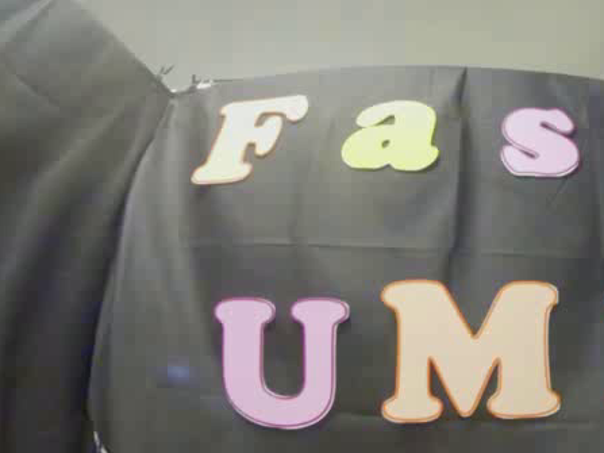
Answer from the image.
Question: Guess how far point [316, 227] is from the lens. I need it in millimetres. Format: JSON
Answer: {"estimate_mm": 1056}

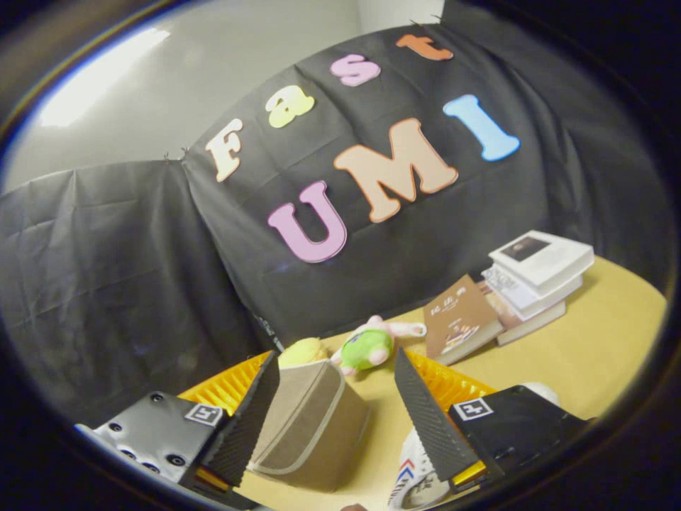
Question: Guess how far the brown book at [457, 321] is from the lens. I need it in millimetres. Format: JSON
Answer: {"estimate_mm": 454}

